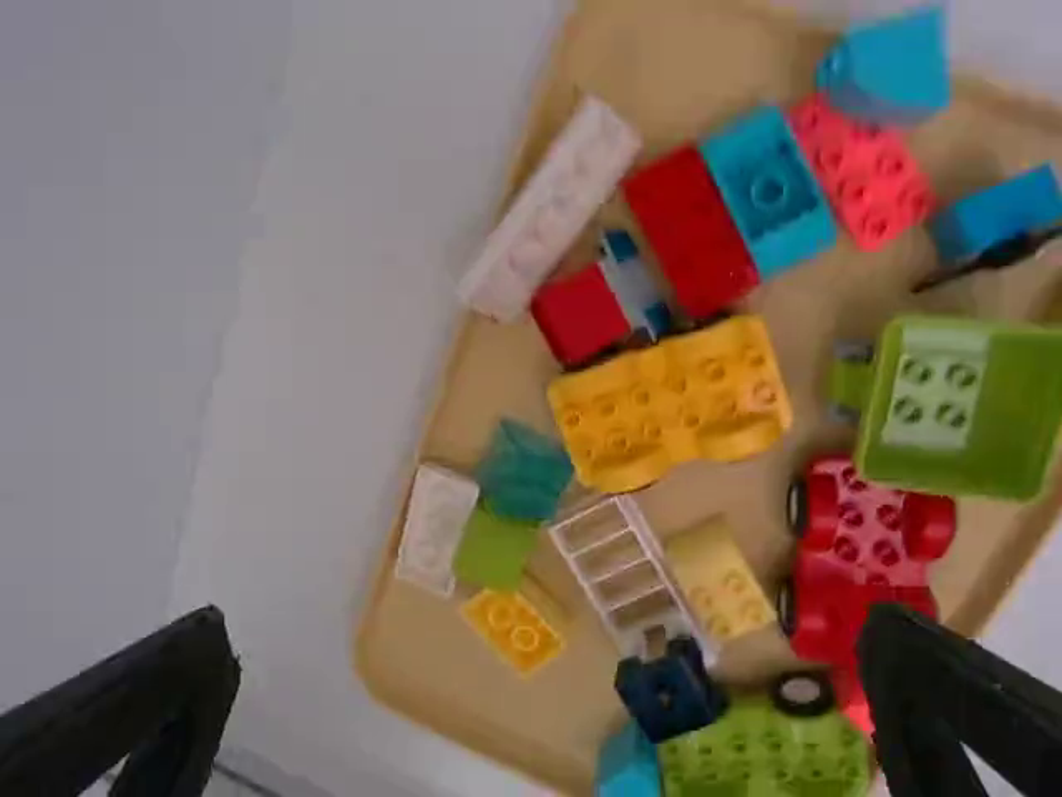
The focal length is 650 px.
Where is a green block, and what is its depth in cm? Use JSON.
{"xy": [495, 550], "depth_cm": 31.1}
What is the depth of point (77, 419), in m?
0.380
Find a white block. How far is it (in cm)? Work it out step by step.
Position in the image: (551, 206)
Edge pixels: (483, 314), (618, 115)
Size in the image = √((618 − 483)² + (314 − 115)²) = 240 px
True size ≈ 9.9 cm
Distance = focal length × true size ÷ size in the image = 650 × 9.9 ÷ 240 = 26.8 cm
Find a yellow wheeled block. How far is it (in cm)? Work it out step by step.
Position in the image: (672, 404)
Edge pixels: (564, 444), (779, 374)
Size in the image = √((779 − 564)² + (444 − 374)²) = 226 px
True size ≈ 9.5 cm
Distance = focal length × true size ÷ size in the image = 650 × 9.5 ÷ 226 = 27.3 cm
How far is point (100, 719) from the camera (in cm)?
6.7
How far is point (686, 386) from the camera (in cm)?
27.3
